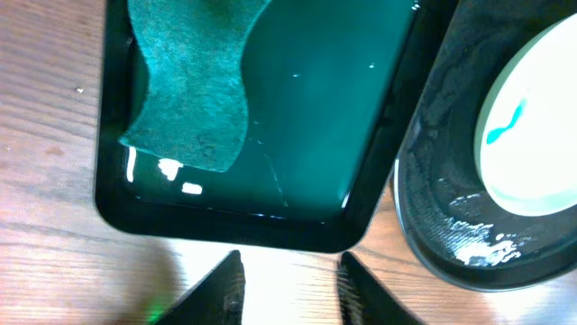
the sponge lateral side ... Left.
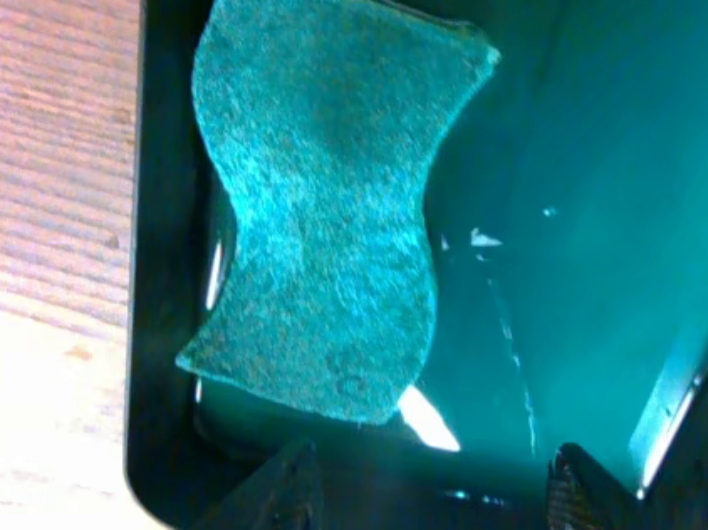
the dark green sponge lateral side ... Left.
